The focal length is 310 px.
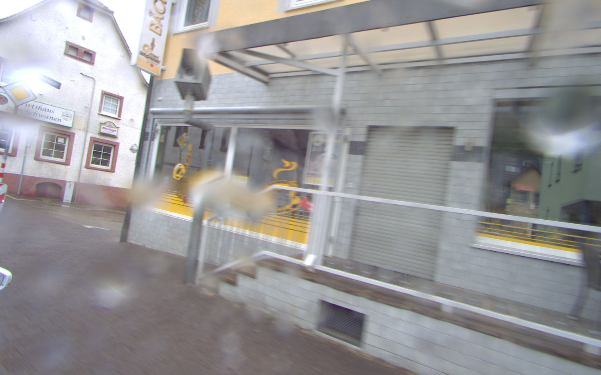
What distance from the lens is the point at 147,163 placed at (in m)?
7.20

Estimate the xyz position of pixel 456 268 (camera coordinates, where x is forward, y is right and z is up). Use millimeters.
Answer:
(3995, 2005, -905)

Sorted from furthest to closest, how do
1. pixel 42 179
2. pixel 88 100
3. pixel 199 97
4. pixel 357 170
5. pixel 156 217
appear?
1. pixel 88 100
2. pixel 42 179
3. pixel 156 217
4. pixel 357 170
5. pixel 199 97

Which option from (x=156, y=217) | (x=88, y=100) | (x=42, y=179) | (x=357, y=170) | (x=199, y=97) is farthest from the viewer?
(x=88, y=100)

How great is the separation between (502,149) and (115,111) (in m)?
18.2

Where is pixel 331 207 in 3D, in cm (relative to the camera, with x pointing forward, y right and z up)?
(349, 33, -13)

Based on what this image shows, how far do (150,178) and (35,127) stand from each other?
11.8m

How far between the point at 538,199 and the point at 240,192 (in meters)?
7.24

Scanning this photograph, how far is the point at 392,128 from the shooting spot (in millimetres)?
4700

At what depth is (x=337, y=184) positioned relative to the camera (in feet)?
15.9

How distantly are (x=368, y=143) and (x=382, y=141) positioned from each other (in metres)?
0.23

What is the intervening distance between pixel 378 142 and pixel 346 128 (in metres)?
0.54

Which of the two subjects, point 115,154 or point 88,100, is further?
point 115,154

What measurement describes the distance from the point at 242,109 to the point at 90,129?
14.4 metres

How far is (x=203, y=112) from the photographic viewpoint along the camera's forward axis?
6.29 meters

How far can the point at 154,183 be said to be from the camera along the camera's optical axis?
7.38 m

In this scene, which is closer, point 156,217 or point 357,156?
point 357,156

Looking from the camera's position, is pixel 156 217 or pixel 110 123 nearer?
pixel 156 217

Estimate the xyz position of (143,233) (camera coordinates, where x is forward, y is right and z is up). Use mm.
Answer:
(7169, -3670, -837)

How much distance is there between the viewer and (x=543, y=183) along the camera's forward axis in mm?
7667

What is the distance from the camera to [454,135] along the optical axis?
4265 millimetres

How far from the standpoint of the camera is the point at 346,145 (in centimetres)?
497

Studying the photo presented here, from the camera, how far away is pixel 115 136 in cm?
1684
